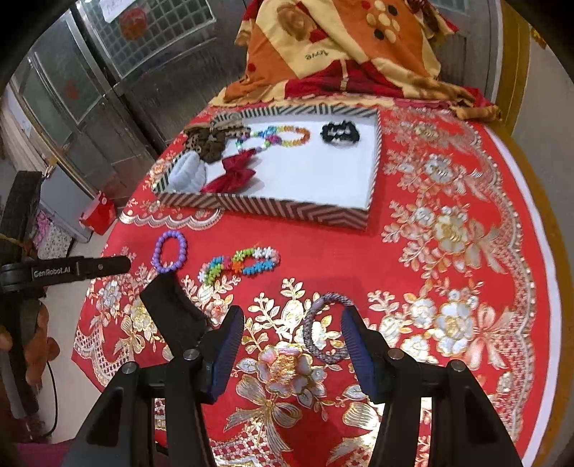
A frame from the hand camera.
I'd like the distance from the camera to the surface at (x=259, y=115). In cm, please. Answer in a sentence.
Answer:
The range from the camera to the surface at (x=259, y=115) is 36.6 cm.
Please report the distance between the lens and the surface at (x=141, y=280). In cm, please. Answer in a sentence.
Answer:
Looking through the camera, the surface at (x=141, y=280) is about 27.0 cm away.
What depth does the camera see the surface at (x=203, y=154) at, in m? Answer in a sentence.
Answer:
In this image, the depth of the surface at (x=203, y=154) is roughly 0.346 m.
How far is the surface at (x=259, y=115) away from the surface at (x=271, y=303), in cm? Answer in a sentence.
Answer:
The direct distance between the surface at (x=259, y=115) and the surface at (x=271, y=303) works out to 35.4 cm.
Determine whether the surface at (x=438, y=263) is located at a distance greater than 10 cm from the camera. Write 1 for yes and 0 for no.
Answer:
1
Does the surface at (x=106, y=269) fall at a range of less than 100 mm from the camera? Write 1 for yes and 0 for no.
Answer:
0
